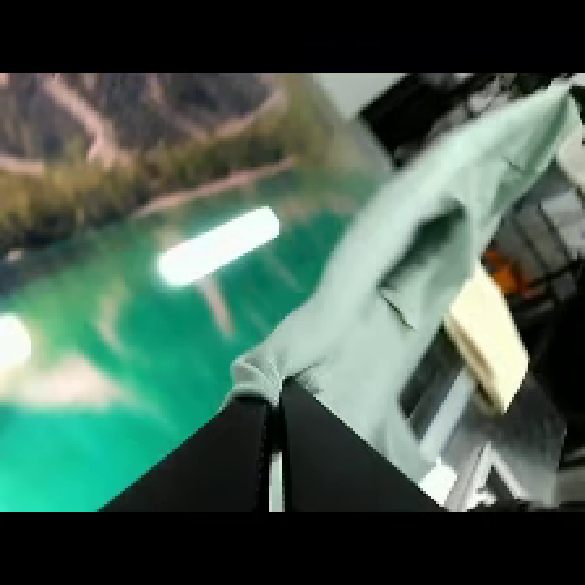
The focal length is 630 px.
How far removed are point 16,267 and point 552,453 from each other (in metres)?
0.976

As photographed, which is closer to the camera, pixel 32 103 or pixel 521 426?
pixel 32 103

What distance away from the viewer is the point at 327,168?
102.7 centimetres

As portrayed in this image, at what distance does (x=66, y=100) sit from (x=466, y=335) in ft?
2.314

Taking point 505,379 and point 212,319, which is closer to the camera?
point 212,319

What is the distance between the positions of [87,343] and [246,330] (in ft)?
0.672

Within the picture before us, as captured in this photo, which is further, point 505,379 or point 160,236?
point 505,379

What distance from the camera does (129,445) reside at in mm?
551

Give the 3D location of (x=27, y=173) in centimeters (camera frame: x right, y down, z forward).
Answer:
(-24.2, -12.7, 61.8)

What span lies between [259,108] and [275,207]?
0.672 feet

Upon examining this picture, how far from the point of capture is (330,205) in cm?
97.4

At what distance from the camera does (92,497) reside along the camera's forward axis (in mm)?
507

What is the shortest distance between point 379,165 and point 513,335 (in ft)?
1.280

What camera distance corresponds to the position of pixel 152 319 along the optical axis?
24.91 inches

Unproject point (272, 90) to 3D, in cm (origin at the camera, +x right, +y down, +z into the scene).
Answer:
(0.0, -35.3, 104.0)

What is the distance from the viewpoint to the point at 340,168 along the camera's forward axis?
105.7cm

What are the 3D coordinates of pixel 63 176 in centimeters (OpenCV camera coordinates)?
(-21.6, -13.1, 65.0)

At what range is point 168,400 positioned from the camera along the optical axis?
602 mm

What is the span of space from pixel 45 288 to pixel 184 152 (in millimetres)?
307

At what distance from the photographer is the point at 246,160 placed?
2.900 feet

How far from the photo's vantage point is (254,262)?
78.6cm
